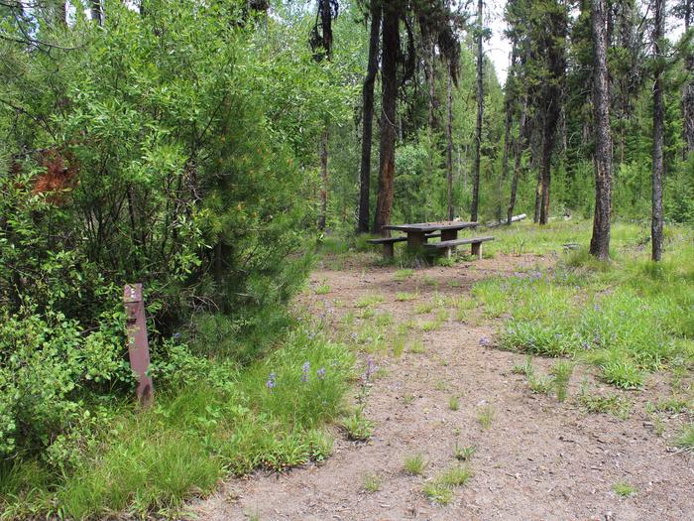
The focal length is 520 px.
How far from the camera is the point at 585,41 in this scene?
15.9 m

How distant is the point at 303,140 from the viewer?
5219 millimetres

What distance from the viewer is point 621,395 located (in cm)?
414

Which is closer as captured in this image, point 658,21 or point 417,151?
point 658,21

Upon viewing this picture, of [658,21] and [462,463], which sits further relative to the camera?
[658,21]

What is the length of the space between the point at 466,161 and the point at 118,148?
35.4 meters

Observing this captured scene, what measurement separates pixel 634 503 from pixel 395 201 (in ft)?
56.1

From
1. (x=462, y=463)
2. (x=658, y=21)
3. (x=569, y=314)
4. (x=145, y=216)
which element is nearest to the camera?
(x=462, y=463)

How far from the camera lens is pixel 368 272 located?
10195 millimetres

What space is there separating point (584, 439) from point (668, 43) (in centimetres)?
769

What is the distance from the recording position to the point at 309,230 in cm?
514

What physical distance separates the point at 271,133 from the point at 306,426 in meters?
2.55

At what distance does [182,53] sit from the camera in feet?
13.1

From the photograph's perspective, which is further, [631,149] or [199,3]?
[631,149]

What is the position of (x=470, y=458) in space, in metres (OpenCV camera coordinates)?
(0.79, 1.27, 3.30)

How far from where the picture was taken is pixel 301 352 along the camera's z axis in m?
4.57

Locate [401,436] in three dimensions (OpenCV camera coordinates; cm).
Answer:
(38, 122, 359)

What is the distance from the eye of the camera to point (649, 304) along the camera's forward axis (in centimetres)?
619

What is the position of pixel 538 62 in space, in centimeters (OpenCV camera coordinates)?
(666, -688, 1794)

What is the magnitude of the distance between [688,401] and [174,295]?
4.01 meters

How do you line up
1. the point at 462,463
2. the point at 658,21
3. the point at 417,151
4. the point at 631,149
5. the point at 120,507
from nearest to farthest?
the point at 120,507 → the point at 462,463 → the point at 658,21 → the point at 417,151 → the point at 631,149

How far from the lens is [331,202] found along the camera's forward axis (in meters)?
19.0

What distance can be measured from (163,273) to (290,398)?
1363 millimetres
